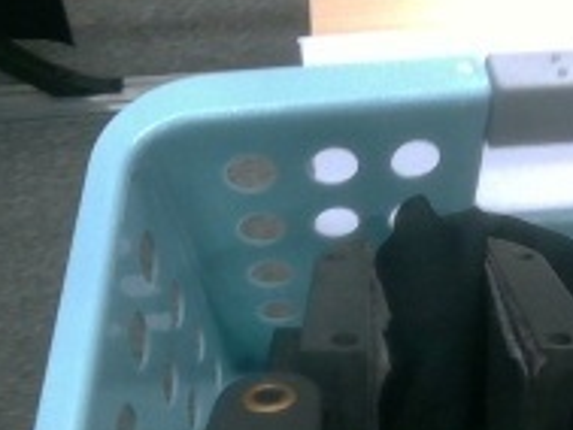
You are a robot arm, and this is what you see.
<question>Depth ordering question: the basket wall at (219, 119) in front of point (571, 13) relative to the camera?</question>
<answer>Yes.</answer>
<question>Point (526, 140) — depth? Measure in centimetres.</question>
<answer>12.1 cm.</answer>
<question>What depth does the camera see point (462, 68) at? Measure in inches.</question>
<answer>4.6 in.</answer>
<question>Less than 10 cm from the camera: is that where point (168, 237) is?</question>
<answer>No.</answer>
